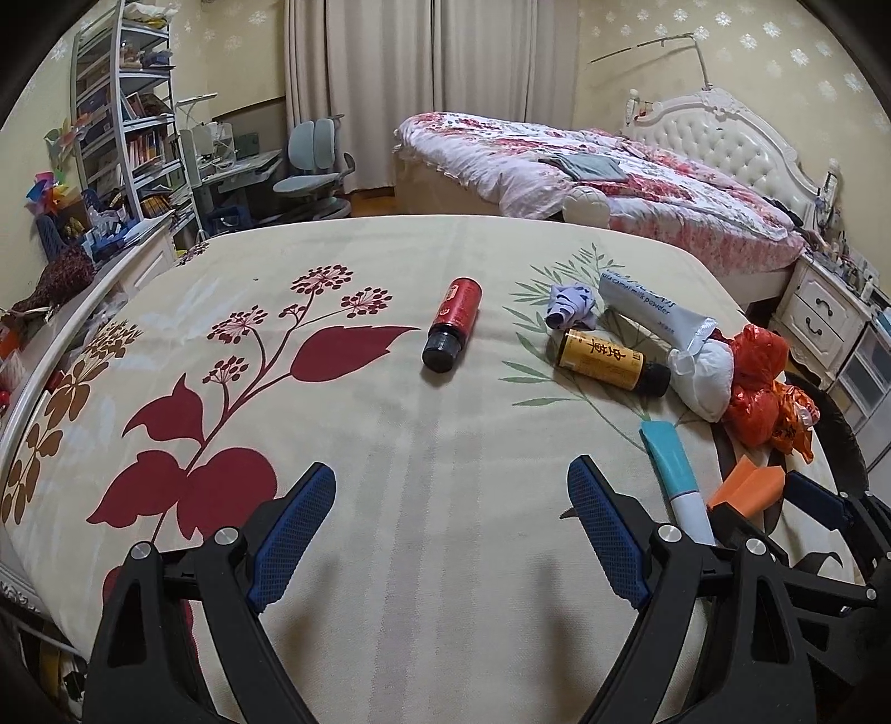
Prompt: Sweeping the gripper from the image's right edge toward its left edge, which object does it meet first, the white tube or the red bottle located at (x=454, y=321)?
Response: The white tube

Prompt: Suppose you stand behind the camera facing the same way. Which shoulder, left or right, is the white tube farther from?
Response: Left

